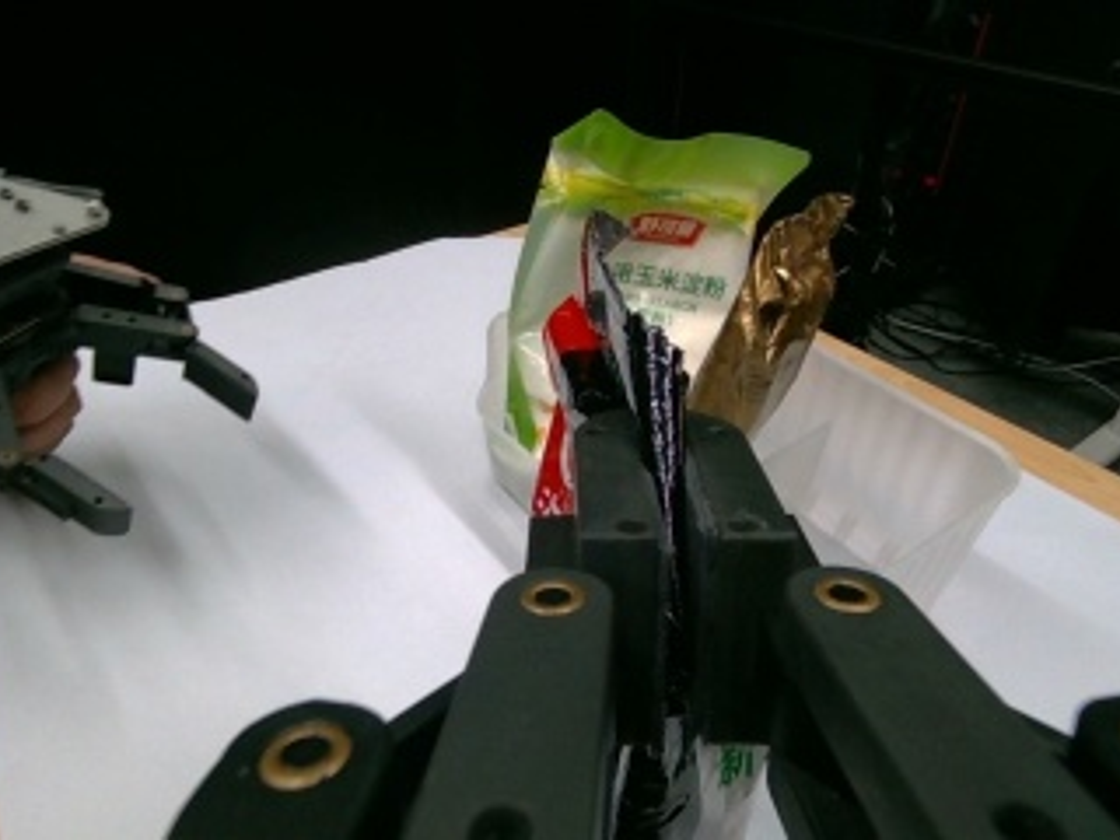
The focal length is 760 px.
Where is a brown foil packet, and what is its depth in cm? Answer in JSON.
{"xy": [785, 292], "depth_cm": 27.1}
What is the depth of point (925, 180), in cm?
195.6
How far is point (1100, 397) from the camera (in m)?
1.723
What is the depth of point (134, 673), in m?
0.321
